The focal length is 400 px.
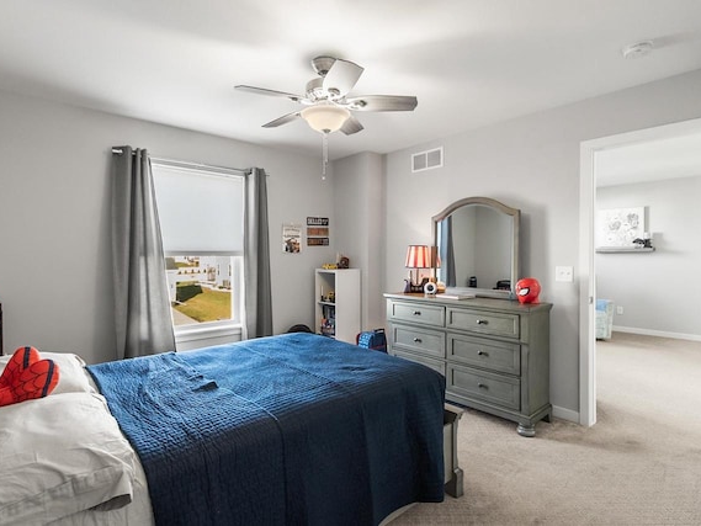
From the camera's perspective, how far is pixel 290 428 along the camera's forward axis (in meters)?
1.50

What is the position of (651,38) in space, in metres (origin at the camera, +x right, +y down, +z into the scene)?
(1.65, -1.23, 2.14)

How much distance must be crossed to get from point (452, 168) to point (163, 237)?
9.23 ft

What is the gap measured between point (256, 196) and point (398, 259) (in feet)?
5.48

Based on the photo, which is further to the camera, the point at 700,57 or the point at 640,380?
the point at 640,380

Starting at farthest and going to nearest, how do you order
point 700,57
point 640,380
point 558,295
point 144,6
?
point 640,380
point 558,295
point 700,57
point 144,6

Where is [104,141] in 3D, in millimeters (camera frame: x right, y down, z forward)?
(-2033, -1009, 3310)

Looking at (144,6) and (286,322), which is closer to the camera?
(144,6)

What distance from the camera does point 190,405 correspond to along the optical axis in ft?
5.39

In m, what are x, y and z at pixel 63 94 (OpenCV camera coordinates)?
(-2.09, -1.23, 2.92)

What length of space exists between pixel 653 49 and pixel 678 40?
116 millimetres

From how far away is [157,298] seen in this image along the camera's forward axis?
3.46m

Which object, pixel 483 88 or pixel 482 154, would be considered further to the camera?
pixel 482 154

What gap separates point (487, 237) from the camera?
3.57 m

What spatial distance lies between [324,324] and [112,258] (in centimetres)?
225

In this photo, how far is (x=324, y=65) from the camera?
240cm

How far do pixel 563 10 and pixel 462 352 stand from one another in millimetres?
2364

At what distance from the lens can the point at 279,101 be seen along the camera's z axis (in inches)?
120

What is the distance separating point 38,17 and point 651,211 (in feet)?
24.7

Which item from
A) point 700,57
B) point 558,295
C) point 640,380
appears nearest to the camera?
point 700,57

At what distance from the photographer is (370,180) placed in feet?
14.7

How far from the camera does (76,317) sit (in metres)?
3.21

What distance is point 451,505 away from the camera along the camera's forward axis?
6.77ft
